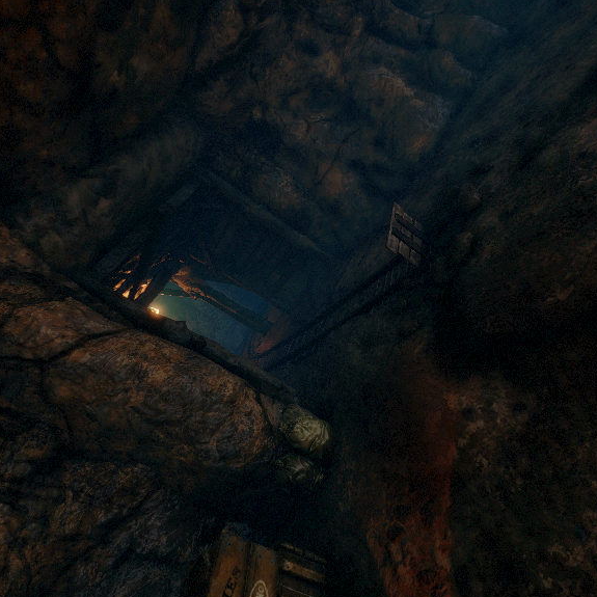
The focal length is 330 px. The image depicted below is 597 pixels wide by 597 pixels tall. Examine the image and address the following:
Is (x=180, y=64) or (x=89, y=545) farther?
(x=180, y=64)

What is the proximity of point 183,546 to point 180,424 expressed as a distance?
1.58m

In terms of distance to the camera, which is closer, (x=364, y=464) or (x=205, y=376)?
(x=364, y=464)

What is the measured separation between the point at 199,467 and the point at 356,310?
11.3 ft

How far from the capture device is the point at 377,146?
8.19 meters

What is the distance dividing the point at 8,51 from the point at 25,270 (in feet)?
8.19

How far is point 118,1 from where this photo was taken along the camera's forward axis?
371 centimetres

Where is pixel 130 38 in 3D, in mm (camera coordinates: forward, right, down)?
(4154, -2070, -3208)

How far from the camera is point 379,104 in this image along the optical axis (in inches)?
309

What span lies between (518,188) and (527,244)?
3.33ft

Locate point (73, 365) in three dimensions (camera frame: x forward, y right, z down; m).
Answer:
(3.99, -2.63, 0.79)

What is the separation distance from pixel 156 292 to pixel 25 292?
488cm

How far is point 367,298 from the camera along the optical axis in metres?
6.14

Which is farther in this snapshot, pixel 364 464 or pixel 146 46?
pixel 146 46

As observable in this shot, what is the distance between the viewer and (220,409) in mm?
4421

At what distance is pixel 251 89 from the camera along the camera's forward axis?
7441 millimetres

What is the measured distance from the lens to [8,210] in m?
4.36

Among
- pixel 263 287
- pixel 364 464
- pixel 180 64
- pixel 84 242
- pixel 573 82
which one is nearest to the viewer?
pixel 364 464

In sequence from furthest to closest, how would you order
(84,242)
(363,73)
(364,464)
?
(363,73) → (84,242) → (364,464)

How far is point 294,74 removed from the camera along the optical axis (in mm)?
7545

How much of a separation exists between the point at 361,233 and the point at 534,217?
5.25 metres

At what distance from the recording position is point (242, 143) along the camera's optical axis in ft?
27.7

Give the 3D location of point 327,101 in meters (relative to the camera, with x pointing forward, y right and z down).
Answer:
(8.65, 0.78, -5.17)
